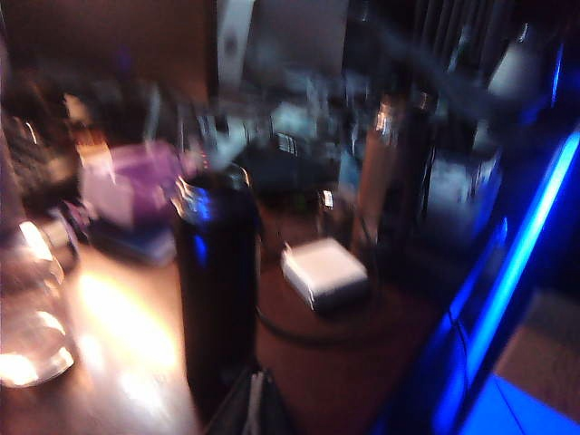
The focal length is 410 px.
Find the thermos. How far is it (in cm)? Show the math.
Position in the image: (217, 280)
Edges: (181, 297), (256, 291)
Size in the image = √((256 − 181)² + (297 − 291)²) = 75 px
True size ≈ 5.9 cm
Depth = focal length × true size ÷ size in the image = 410 × 5.9 ÷ 75 = 32.3 cm
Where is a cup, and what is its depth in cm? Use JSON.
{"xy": [30, 313], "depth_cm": 34.0}
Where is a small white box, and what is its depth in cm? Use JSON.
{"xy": [324, 271], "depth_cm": 48.5}
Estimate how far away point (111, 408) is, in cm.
34.6
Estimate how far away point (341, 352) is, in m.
0.413
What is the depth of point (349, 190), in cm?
61.2
